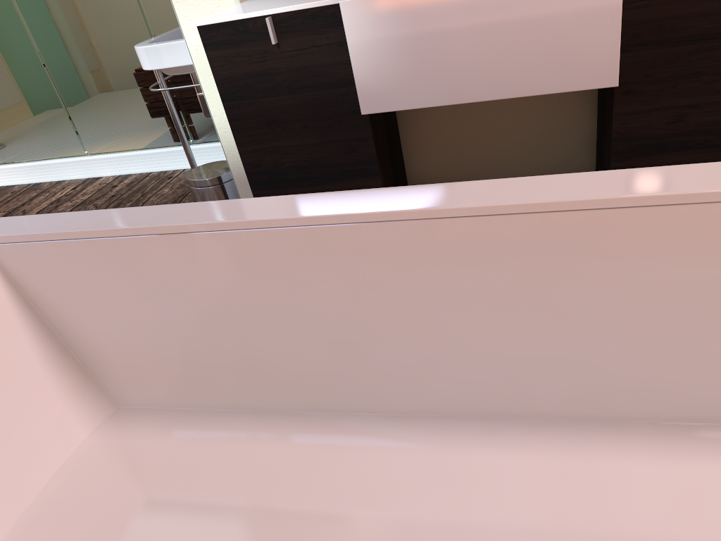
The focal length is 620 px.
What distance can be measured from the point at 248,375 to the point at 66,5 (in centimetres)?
289

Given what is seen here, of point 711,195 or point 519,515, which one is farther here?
point 519,515

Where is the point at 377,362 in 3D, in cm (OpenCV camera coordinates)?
(3, 11, 104)

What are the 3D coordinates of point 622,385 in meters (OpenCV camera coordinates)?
(0.40, 0.14, 0.95)

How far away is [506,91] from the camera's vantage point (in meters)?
1.52

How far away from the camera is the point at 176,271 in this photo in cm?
102

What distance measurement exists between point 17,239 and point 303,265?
19.9 inches

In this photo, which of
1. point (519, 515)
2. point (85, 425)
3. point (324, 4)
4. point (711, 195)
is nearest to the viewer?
point (711, 195)

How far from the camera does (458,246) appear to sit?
88cm

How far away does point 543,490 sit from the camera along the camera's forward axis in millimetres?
889

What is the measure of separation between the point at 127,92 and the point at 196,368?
2.71 m

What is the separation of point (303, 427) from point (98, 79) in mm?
2961

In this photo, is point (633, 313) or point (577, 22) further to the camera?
point (577, 22)

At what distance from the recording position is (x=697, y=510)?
821mm

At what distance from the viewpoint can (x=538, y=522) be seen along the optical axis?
849 millimetres

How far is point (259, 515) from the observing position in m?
0.94

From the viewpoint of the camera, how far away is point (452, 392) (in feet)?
3.37

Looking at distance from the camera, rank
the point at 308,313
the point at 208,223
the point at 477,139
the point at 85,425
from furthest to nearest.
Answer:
the point at 477,139, the point at 85,425, the point at 308,313, the point at 208,223

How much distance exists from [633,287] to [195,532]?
73 cm

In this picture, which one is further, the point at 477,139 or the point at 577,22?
the point at 477,139

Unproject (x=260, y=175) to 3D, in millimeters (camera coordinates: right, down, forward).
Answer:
(-300, -363, 1880)

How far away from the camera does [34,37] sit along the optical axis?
328cm

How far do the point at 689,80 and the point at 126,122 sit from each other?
2909 mm
